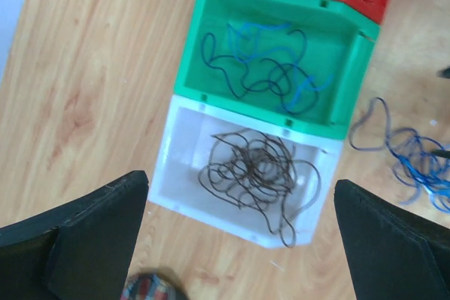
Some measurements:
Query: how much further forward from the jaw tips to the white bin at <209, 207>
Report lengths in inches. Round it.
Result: Roughly 4 in.
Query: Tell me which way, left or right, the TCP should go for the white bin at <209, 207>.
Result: Left, judging by the image.
